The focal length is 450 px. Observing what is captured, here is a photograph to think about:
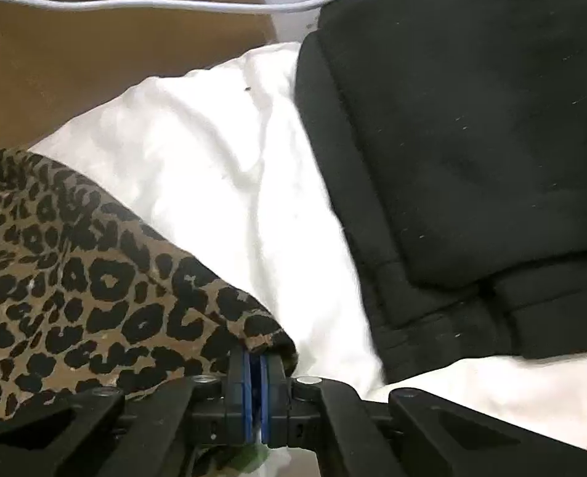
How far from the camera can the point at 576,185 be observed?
0.159 meters

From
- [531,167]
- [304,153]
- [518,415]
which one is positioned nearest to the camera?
[518,415]

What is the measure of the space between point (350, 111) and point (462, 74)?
6.1 cm

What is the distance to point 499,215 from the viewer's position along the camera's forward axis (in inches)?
6.46

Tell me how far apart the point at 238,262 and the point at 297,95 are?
0.366ft

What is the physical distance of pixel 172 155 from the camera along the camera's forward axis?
28.1cm

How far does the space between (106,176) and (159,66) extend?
126 millimetres

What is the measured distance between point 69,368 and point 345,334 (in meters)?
0.139

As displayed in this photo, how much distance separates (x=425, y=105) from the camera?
20.3cm

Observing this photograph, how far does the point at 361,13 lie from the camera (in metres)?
0.259

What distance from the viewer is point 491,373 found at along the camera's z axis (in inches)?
6.12

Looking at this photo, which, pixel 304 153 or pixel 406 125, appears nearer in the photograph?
pixel 406 125

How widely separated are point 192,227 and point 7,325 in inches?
5.25

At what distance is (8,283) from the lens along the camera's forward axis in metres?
0.258

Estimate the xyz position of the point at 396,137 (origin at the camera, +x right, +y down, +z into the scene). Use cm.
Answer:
(4.7, -4.6, 20.2)

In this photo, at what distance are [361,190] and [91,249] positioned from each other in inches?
5.76

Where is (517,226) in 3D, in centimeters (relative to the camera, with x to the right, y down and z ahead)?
(8.5, -0.5, 15.9)

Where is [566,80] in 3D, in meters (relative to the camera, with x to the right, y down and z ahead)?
(0.135, -0.077, 0.186)

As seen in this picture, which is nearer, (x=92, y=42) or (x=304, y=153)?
(x=304, y=153)

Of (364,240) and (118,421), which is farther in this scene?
(364,240)

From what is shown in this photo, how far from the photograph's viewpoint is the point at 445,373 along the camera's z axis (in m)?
0.161

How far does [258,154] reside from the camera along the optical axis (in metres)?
0.251

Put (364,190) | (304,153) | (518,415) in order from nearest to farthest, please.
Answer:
(518,415)
(364,190)
(304,153)
